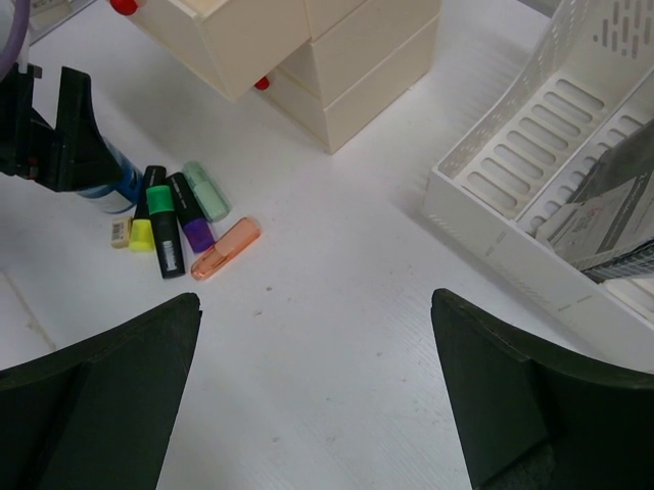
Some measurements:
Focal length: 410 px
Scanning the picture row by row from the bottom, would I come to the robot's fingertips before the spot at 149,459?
no
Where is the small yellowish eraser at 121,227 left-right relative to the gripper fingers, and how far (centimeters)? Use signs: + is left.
+22.6
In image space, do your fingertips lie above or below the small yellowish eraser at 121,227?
below
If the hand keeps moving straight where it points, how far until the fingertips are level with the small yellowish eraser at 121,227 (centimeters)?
22.6
